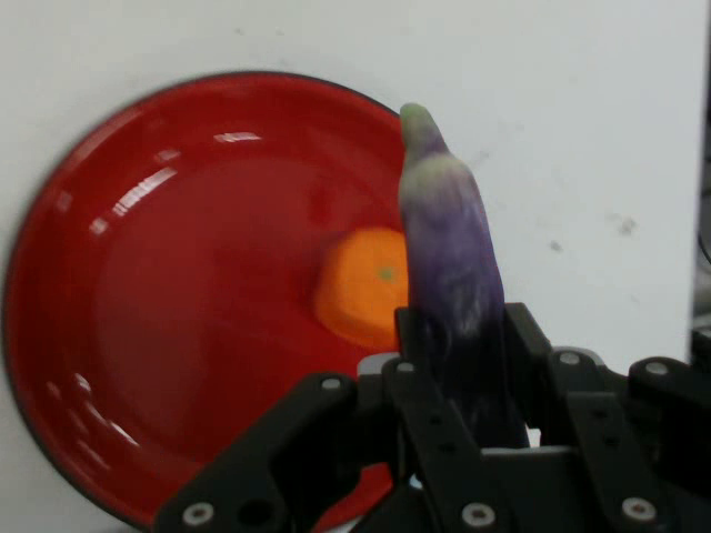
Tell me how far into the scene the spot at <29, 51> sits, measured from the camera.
378 mm
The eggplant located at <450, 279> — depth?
191 mm
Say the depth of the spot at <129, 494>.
319 mm
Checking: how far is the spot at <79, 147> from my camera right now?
329 mm
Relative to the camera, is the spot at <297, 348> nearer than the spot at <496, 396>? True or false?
false
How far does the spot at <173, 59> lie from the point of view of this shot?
388 mm
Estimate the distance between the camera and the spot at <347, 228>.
376 mm
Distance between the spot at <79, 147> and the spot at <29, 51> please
93 mm
